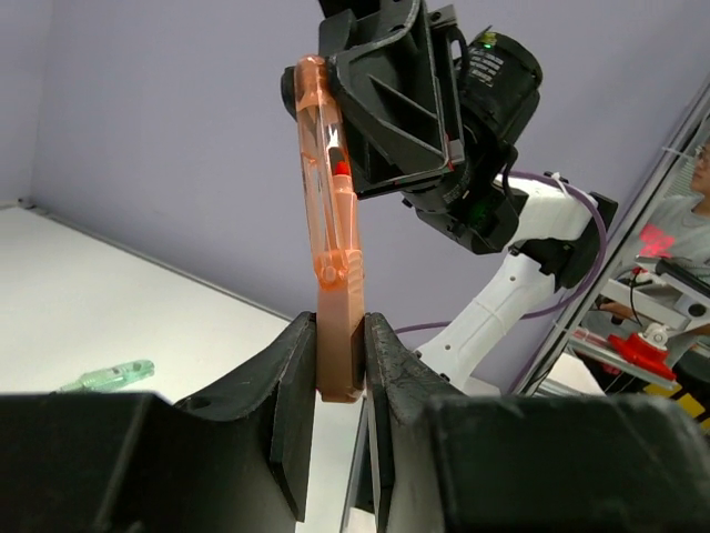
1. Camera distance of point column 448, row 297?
80.6 cm.
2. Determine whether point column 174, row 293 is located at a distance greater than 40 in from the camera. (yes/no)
No.
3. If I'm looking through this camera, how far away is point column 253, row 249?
82.0 cm.
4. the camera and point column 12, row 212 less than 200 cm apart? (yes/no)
Yes.
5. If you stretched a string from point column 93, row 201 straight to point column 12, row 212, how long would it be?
12.7 cm.
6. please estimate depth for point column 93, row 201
83.0 cm.
